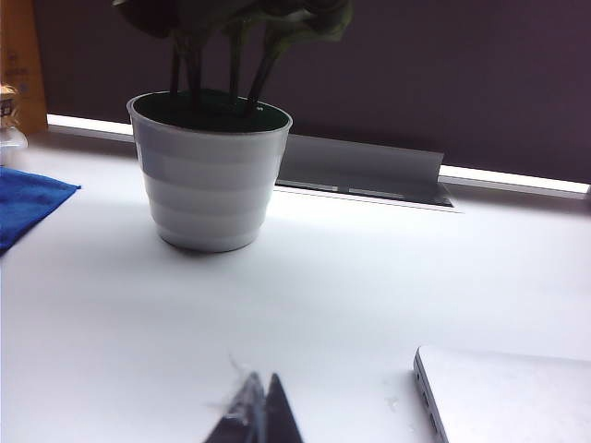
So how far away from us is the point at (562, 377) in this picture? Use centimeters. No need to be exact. roughly 31 centimeters
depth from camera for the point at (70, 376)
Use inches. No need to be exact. roughly 11 inches
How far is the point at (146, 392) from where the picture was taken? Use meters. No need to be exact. roughly 0.28 meters
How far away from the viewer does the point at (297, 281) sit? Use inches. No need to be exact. roughly 16 inches
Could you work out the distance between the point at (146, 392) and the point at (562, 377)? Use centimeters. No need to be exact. roughly 30 centimeters
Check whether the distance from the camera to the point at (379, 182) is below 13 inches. no
